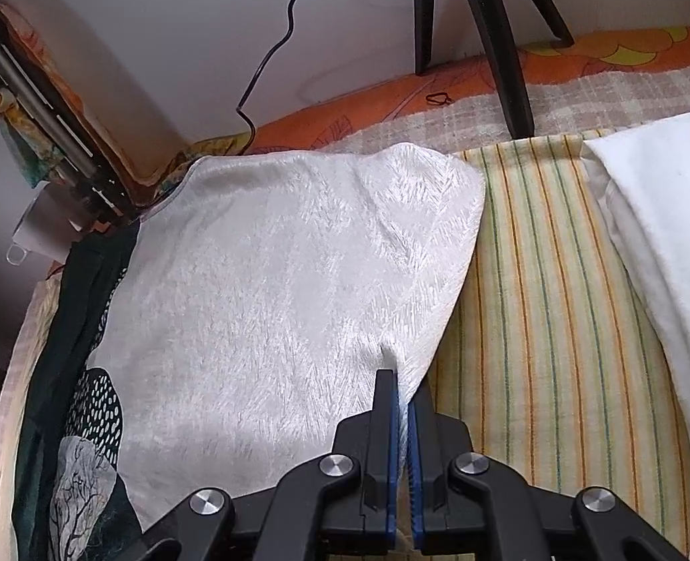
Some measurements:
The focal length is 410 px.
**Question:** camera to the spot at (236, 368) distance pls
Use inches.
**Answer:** 8.2

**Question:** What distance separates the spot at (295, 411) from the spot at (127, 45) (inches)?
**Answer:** 14.2

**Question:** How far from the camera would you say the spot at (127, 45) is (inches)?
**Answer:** 11.9

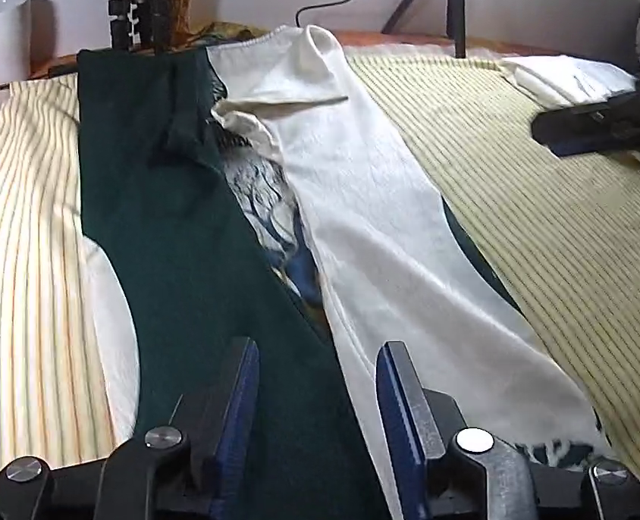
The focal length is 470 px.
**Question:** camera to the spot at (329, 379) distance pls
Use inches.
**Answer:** 9.0

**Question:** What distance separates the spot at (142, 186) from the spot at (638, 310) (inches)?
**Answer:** 14.8

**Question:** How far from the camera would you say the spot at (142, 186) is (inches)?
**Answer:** 12.3

